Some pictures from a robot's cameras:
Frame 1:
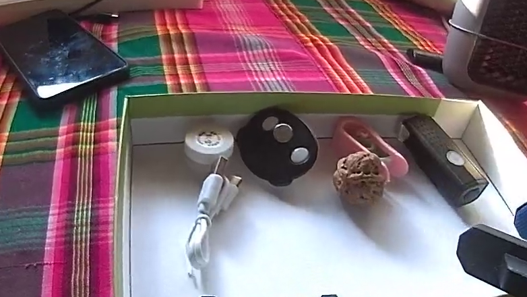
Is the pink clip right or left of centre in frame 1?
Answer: right
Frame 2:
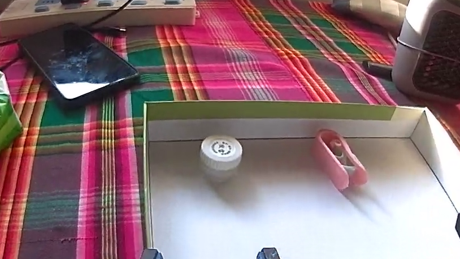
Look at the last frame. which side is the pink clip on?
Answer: right
